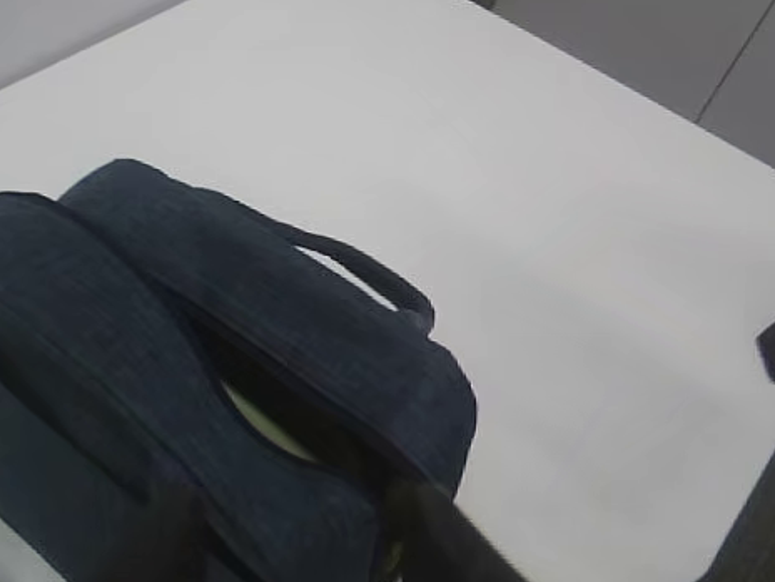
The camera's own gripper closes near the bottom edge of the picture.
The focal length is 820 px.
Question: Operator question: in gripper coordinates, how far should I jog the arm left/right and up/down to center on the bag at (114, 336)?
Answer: Left by 2.6 inches; down by 1.1 inches.

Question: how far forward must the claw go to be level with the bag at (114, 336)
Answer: About 6.6 inches.

